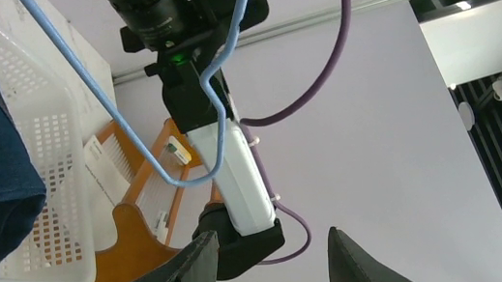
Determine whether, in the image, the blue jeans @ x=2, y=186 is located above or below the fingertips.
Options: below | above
above
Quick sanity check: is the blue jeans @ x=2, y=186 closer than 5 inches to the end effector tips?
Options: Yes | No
No
